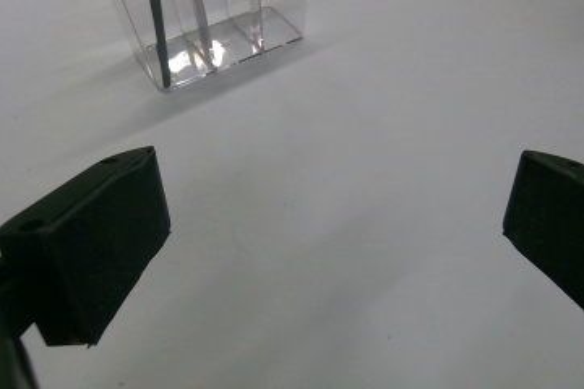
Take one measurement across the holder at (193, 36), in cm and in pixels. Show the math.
Actual size ≈ 11.1 cm
Opposite edges: (132, 46), (284, 46)
Size in pixels = 284 - 132 = 152 px
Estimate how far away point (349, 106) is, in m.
0.25
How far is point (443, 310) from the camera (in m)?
0.18
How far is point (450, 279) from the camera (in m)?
0.19
